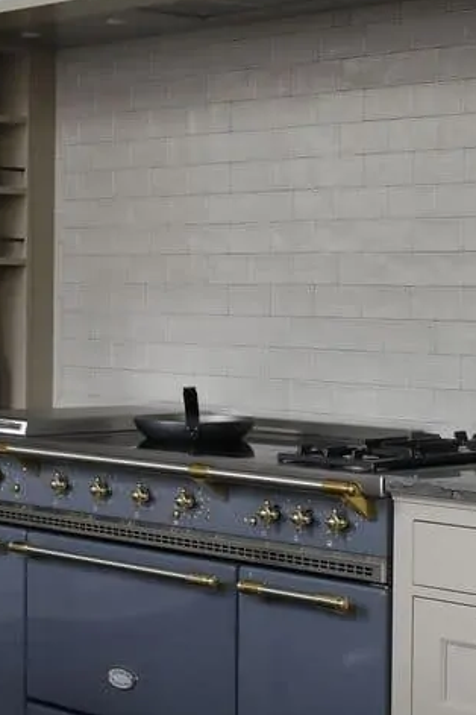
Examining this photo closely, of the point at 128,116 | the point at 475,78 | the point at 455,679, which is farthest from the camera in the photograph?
the point at 128,116

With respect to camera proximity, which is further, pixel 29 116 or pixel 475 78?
pixel 29 116

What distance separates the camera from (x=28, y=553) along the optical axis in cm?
491

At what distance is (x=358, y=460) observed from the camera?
4.12m

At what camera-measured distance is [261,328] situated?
5348mm

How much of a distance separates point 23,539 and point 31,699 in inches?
16.4

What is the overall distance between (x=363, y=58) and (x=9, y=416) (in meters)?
1.36

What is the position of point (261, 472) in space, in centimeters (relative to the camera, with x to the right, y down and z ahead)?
(5, 26, 416)

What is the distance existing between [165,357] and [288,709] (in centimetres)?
169

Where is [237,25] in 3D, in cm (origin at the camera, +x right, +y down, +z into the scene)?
(0, -94, 533)

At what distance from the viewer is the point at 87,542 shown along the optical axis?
4.73 metres

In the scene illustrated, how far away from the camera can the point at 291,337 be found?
17.2ft

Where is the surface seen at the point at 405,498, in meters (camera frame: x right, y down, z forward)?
(0.35, 0.30, 3.95)

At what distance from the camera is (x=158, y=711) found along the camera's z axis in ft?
14.8

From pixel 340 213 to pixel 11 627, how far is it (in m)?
1.42

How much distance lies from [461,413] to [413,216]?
0.53 meters

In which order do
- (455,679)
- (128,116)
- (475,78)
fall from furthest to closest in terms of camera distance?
(128,116) > (475,78) > (455,679)

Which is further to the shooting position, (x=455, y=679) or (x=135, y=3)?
(x=135, y=3)

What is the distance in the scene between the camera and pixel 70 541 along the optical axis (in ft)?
15.7

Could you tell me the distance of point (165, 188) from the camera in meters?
5.64

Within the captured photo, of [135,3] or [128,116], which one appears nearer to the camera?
[135,3]

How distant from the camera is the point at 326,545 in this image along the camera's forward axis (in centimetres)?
410

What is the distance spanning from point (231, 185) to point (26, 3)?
0.83m
